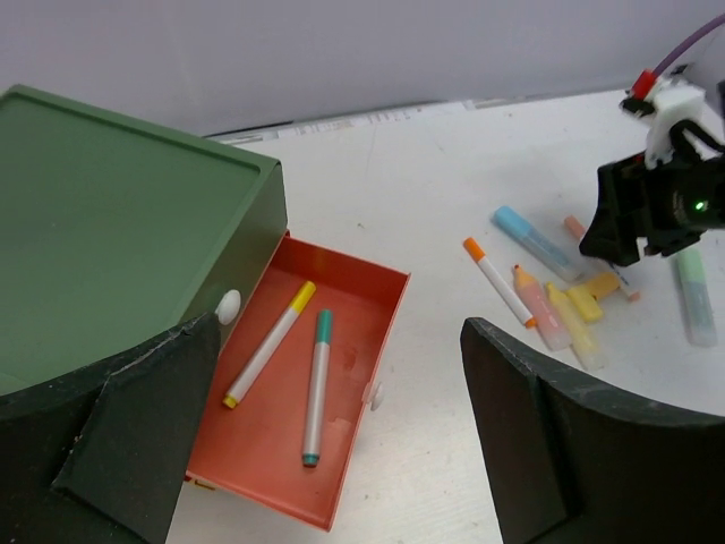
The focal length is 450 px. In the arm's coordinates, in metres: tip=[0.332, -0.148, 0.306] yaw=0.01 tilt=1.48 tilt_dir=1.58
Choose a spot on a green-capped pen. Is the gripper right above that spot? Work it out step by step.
Green-capped pen: pixel (316, 389)
Spot straight below the gripper: (327, 461)
Gap right in the picture: about -0.011 m
Gap up in the picture: about 0.050 m
Picture right, in the arm's axes = (cos(yaw), sin(yaw)) = (cos(0.01), sin(0.01)) = (1.000, 0.010)
Picture up, in the arm's axes = (-sin(yaw), cos(yaw)) = (-0.010, 1.000)
Move = gap right * picture right + gap up * picture up = -0.011 * (1.000, 0.010) + 0.050 * (-0.010, 1.000) = (-0.011, 0.050) m
Goal = tip + move = (0.332, -0.148) + (-0.011, 0.050) = (0.321, -0.098) m
Distance to move = sqrt((-0.011)^2 + 0.050^2) = 0.051 m
Lined up (within 0.02 m)? 0.051 >= 0.02, so no
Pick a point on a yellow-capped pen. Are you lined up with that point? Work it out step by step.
Yellow-capped pen: pixel (270, 345)
Spot straight below the gripper: (327, 461)
Gap right in the picture: about -0.050 m
Gap up in the picture: about 0.084 m
Picture right, in the arm's axes = (cos(yaw), sin(yaw)) = (cos(0.01), sin(0.01)) = (1.000, 0.010)
Picture up, in the arm's axes = (-sin(yaw), cos(yaw)) = (-0.010, 1.000)
Move = gap right * picture right + gap up * picture up = -0.050 * (1.000, 0.010) + 0.084 * (-0.010, 1.000) = (-0.051, 0.084) m
Goal = tip + move = (0.332, -0.148) + (-0.051, 0.084) = (0.281, -0.064) m
Distance to move = sqrt((-0.051)^2 + 0.084^2) = 0.098 m
Lined up (within 0.02 m)? 0.098 >= 0.02, so no
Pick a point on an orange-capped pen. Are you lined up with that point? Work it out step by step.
Orange-capped pen: pixel (496, 280)
Spot straight below the gripper: (327, 461)
Gap right in the picture: about 0.179 m
Gap up in the picture: about 0.204 m
Picture right, in the arm's axes = (cos(yaw), sin(yaw)) = (cos(0.01), sin(0.01)) = (1.000, 0.010)
Picture up, in the arm's axes = (-sin(yaw), cos(yaw)) = (-0.010, 1.000)
Move = gap right * picture right + gap up * picture up = 0.179 * (1.000, 0.010) + 0.204 * (-0.010, 1.000) = (0.177, 0.206) m
Goal = tip + move = (0.332, -0.148) + (0.177, 0.206) = (0.509, 0.058) m
Distance to move = sqrt(0.177^2 + 0.206^2) = 0.272 m
Lined up (within 0.02 m)? 0.272 >= 0.02, so no
